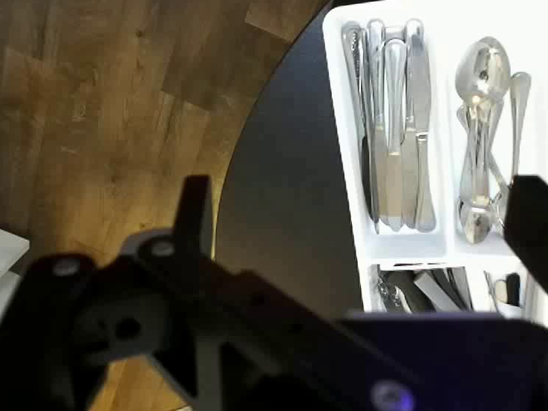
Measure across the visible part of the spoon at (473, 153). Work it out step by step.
Real size ≈ 19.9 cm
Edges: (464, 230), (488, 37)
Apparent size = √((488 - 464)² + (230 - 37)²) = 194 px
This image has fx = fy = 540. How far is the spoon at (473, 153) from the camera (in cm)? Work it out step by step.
Distance = focal length · real size / apparent size = 540 · 19.9 / 194 = 55.4 cm
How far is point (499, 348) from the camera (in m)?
0.09
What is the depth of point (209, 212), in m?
0.14
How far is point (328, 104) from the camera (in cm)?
56.5
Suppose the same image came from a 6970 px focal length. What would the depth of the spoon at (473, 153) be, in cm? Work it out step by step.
Distance = focal length · real size / apparent size = 6970 · 19.9 / 194 = 715.0 cm
